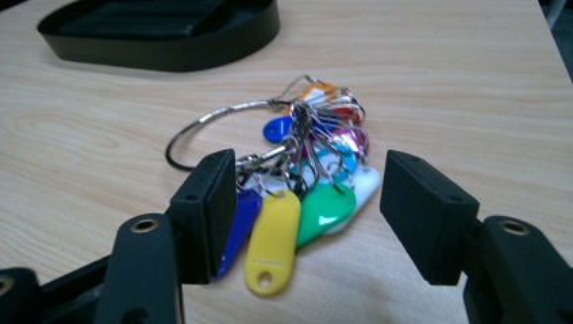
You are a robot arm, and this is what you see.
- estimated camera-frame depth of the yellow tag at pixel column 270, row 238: 13 centimetres
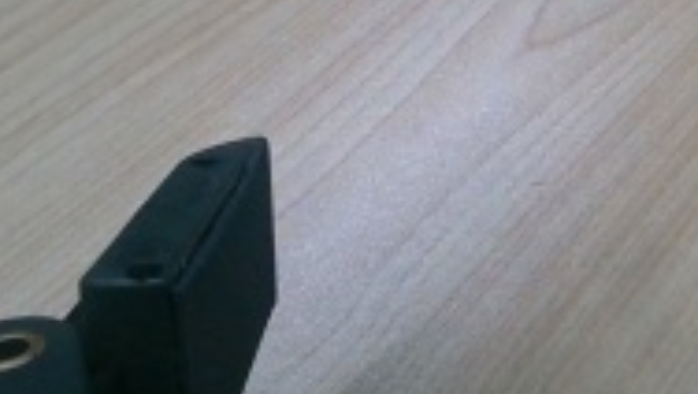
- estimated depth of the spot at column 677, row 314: 13 centimetres
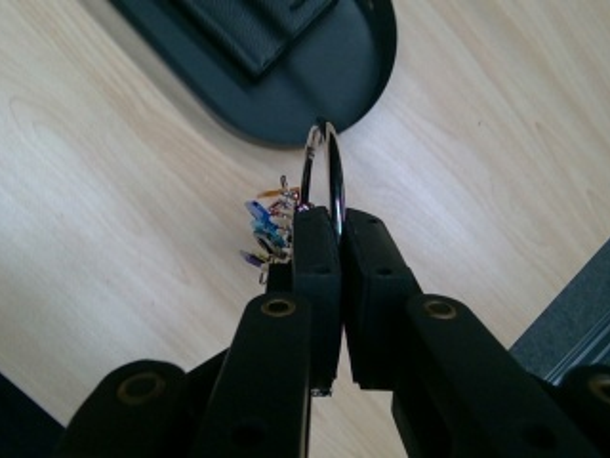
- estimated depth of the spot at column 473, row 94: 34 centimetres
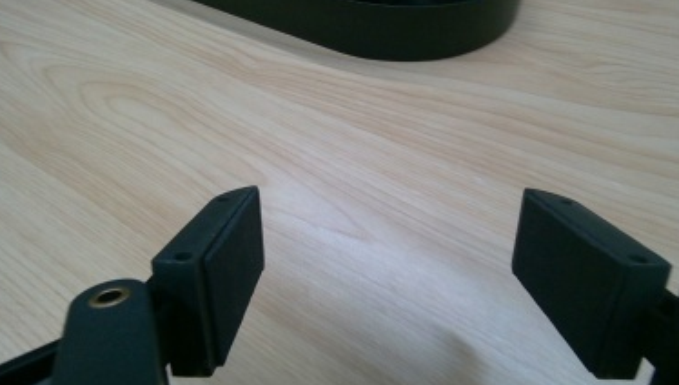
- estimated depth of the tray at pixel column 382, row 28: 20 centimetres
